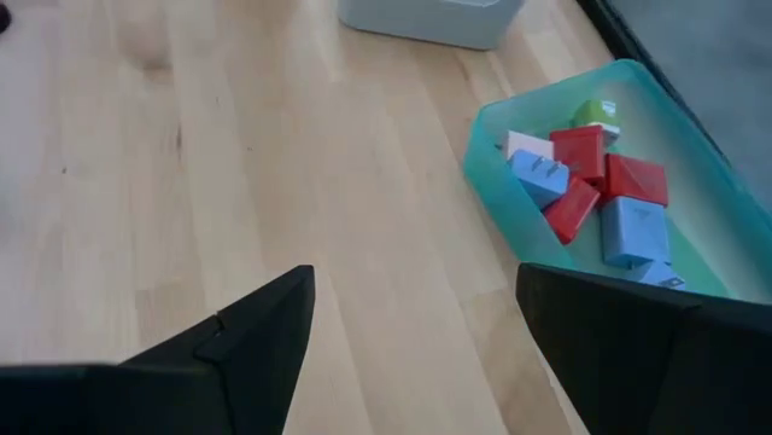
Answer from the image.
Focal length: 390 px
Is the red bar seen at [567, 213] positioned to the left or right of the gripper in this frame?
Right.
how far in front of the tool tip is the red bar seen at [567, 213], along the approach
Approx. 19.3 centimetres.
